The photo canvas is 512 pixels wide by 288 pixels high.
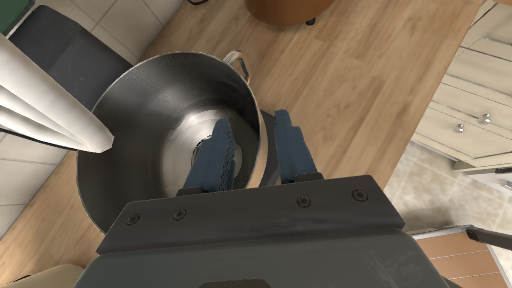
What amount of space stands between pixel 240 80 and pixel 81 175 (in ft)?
0.635

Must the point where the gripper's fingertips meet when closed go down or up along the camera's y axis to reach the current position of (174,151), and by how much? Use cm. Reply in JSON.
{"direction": "down", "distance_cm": 2.6}

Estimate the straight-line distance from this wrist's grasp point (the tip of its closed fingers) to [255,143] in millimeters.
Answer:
126

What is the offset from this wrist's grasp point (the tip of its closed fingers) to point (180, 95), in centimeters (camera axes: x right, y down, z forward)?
(-11.1, -6.0, 11.8)

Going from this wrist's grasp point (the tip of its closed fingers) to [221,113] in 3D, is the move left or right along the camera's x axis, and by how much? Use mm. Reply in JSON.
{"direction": "left", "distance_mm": 56}

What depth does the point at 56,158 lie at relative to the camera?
16.83 inches

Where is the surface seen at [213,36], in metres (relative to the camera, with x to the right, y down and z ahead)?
(-0.105, -0.264, 0.446)

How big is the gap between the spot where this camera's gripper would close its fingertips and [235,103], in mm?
129

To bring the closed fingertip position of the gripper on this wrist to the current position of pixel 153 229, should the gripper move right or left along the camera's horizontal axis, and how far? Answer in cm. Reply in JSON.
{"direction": "left", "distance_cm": 3.3}

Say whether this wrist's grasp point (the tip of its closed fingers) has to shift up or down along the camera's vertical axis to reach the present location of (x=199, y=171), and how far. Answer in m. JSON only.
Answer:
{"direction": "down", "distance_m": 0.027}

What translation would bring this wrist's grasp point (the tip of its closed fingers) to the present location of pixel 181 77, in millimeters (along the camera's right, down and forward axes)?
(-98, -77, 91)

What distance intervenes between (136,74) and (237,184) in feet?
0.642

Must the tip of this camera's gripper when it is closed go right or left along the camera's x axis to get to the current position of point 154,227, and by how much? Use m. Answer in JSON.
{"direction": "left", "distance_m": 0.033}

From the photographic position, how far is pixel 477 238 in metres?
0.813

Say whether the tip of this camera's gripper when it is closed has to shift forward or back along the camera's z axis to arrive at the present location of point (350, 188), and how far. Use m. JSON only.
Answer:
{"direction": "back", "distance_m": 0.092}

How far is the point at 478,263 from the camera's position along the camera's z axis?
0.830 m

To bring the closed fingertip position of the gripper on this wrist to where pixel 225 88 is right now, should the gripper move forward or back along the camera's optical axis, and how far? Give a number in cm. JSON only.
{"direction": "forward", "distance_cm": 9.7}

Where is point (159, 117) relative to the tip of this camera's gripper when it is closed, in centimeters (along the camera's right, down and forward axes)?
(-14.7, -2.8, 12.5)

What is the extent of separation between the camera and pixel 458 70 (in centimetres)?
57.6

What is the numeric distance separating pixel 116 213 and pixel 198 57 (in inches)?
7.58
